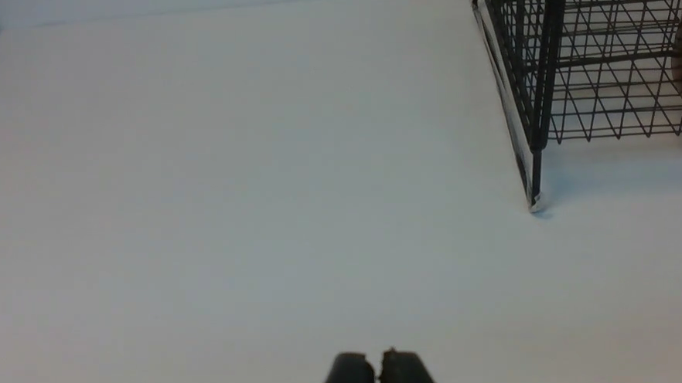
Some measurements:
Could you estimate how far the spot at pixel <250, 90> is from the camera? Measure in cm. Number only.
47

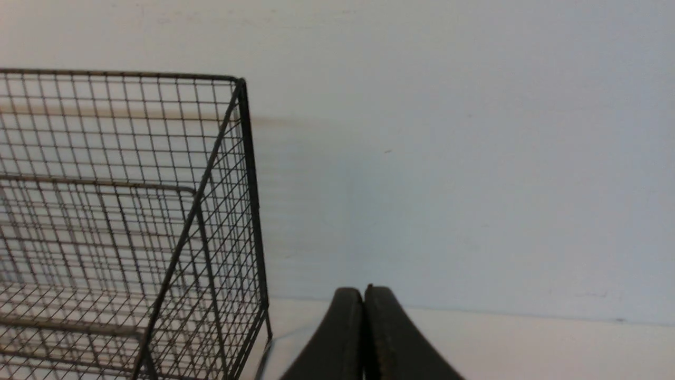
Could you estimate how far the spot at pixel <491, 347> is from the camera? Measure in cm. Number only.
45

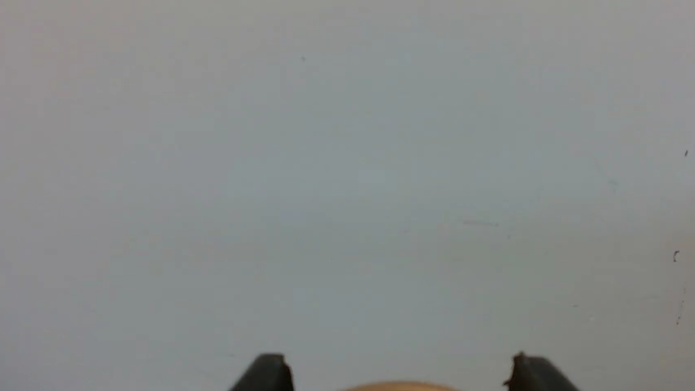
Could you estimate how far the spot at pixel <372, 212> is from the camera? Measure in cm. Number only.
31

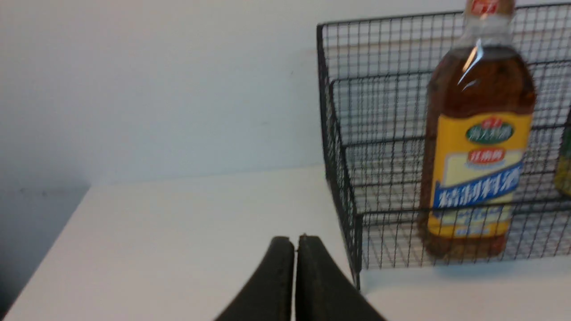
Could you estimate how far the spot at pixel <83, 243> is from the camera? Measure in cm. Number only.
54

